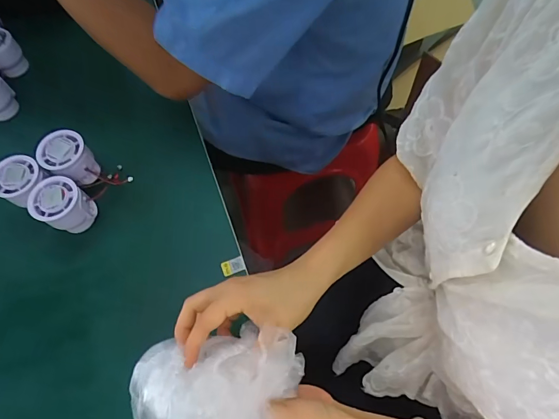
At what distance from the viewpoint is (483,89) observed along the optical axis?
0.829ft

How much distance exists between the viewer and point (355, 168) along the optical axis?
86.7cm

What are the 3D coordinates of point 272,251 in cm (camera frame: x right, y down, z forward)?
(-2.3, 13.7, 123.0)

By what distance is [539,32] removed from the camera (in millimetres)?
219

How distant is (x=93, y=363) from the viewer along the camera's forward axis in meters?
0.387

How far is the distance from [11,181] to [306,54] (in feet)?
1.266

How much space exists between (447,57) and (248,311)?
26.5 centimetres

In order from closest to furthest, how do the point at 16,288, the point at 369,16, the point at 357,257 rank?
1. the point at 357,257
2. the point at 16,288
3. the point at 369,16

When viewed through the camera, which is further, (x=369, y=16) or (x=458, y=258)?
(x=369, y=16)

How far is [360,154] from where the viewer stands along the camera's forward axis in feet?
2.721

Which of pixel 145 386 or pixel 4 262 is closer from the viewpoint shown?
pixel 145 386

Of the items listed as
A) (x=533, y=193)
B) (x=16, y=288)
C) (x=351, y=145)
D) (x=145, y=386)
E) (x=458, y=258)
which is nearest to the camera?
(x=533, y=193)

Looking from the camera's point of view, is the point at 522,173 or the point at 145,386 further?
the point at 145,386

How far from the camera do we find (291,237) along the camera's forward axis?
117.7cm

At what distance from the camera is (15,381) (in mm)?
380

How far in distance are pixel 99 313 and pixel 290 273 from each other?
22.3 centimetres

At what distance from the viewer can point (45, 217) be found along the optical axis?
15.80 inches

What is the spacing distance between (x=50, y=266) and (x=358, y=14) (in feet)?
1.535

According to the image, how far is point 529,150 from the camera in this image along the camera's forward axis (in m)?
0.216

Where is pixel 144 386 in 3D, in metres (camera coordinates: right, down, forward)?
(-0.103, 0.134, 0.286)

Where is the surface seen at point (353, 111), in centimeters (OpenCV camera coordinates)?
(12.4, -16.4, 63.8)

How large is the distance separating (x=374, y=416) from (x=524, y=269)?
0.649 feet

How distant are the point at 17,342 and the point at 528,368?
0.456 meters
